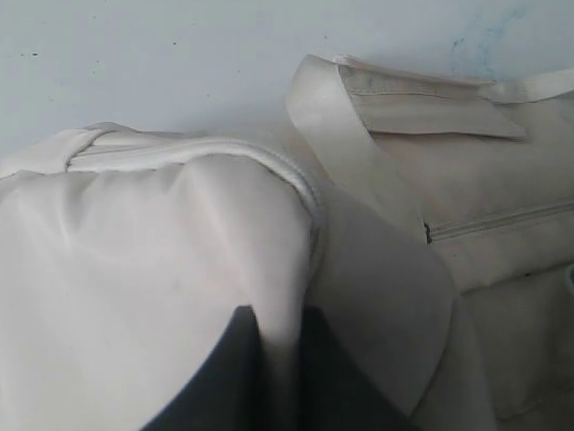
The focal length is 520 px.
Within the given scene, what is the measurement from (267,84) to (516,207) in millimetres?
177

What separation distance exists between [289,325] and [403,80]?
0.965 ft

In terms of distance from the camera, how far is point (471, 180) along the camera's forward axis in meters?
0.319

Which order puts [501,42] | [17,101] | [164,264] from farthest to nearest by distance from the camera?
[501,42] > [17,101] > [164,264]

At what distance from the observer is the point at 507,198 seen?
321 mm

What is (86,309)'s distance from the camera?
0.175 m

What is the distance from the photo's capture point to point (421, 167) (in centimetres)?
32.1

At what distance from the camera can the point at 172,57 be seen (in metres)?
0.346

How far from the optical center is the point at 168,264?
0.494 feet

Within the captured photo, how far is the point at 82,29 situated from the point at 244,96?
0.115 m

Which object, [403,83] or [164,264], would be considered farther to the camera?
[403,83]

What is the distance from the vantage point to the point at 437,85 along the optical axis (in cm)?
36.9

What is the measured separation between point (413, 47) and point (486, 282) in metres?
0.191

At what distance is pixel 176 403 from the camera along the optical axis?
79 millimetres

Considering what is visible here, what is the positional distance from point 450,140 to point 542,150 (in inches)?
2.45

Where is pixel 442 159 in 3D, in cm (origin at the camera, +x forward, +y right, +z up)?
(32.6, 9.6, 3.5)

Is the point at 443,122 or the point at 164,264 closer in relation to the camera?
the point at 164,264

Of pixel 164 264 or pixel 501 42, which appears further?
pixel 501 42

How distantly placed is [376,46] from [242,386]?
13.60 inches

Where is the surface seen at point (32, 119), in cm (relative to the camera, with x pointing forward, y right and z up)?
(30.9, -15.4, 5.8)

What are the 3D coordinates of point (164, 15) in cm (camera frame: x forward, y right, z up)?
(35.7, -8.5, 13.9)

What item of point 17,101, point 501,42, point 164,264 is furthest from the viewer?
point 501,42

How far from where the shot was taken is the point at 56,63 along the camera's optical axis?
327 mm
